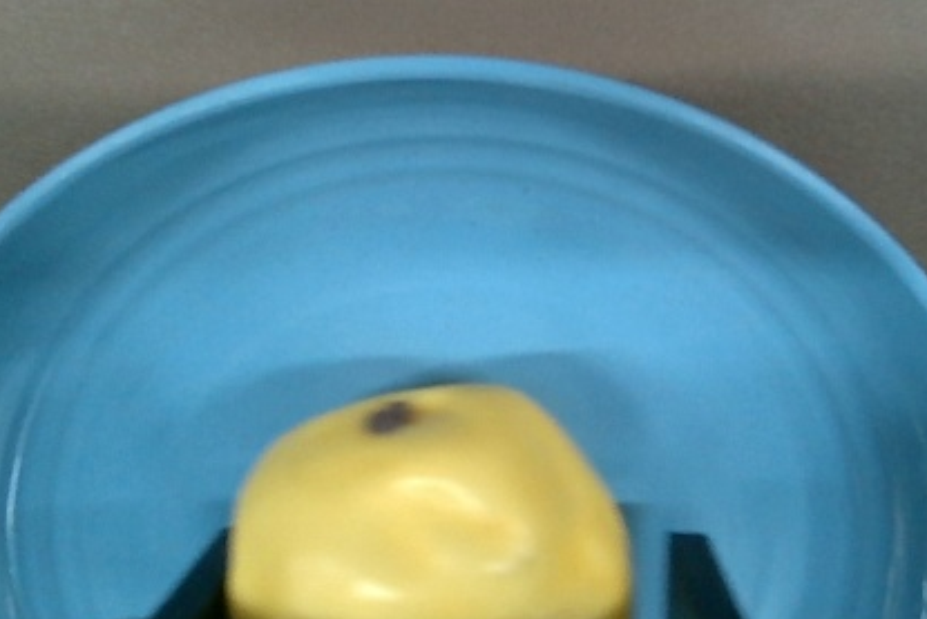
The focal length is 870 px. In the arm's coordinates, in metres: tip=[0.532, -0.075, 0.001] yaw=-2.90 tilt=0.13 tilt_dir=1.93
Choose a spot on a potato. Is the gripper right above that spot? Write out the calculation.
Potato: at (432, 570)
Where the gripper would land: (471, 566)
Error right in the picture ≈ -0.003 m
Error up in the picture ≈ 0.024 m
Picture right, in the arm's axes = (cos(yaw), sin(yaw)) = (cos(-2.90), sin(-2.90)) = (-0.971, -0.239)
Picture up, in the arm's axes = (-sin(yaw), cos(yaw)) = (0.239, -0.971)
Move = error right * picture right + error up * picture up = -0.003 * (-0.971, -0.239) + 0.024 * (0.239, -0.971) = (0.009, -0.023) m
Target = tip + move = (0.532, -0.075) + (0.009, -0.023) = (0.541, -0.098) m
Distance to move = sqrt(0.009^2 + (-0.023)^2) = 0.025 m
Lined up (within 0.02 m)? 0.025 >= 0.02, so no
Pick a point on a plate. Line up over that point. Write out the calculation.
Plate: at (479, 202)
Where the gripper would land: (471, 566)
Error right in the picture ≈ 0.004 m
Error up in the picture ≈ 0.069 m
Picture right, in the arm's axes = (cos(yaw), sin(yaw)) = (cos(-2.90), sin(-2.90)) = (-0.971, -0.239)
Picture up, in the arm's axes = (-sin(yaw), cos(yaw)) = (0.239, -0.971)
Move = error right * picture right + error up * picture up = 0.004 * (-0.971, -0.239) + 0.069 * (0.239, -0.971) = (0.013, -0.068) m
Target = tip + move = (0.532, -0.075) + (0.013, -0.068) = (0.545, -0.143) m
Distance to move = sqrt(0.013^2 + (-0.068)^2) = 0.069 m
Already lined up (within 0.02 m)? 0.069 >= 0.02, so no
